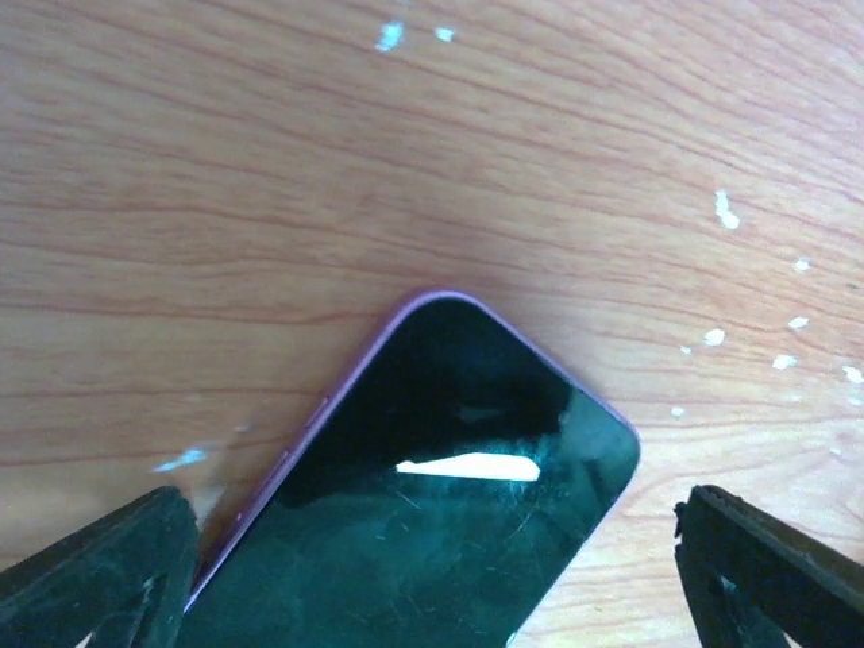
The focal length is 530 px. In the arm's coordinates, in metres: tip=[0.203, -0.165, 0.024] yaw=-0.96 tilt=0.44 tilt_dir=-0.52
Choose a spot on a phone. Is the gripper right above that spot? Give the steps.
Phone: at (442, 486)
Where the gripper would land: (410, 485)
Gap right in the picture ≈ 0.006 m
Gap up in the picture ≈ -0.002 m
Picture right, in the arm's axes = (cos(yaw), sin(yaw)) = (cos(-0.96), sin(-0.96)) = (0.574, -0.819)
Picture up, in the arm's axes = (-sin(yaw), cos(yaw)) = (0.819, 0.574)
Move = gap right × picture right + gap up × picture up = 0.006 × (0.574, -0.819) + (-0.002) × (0.819, 0.574) = (0.002, -0.006) m
Goal = tip + move = (0.203, -0.165) + (0.002, -0.006) = (0.205, -0.171) m
Distance to move = √(0.002² + (-0.006)²) = 0.006 m
Lined up (within 0.02 m)? 0.006 < 0.02, so yes
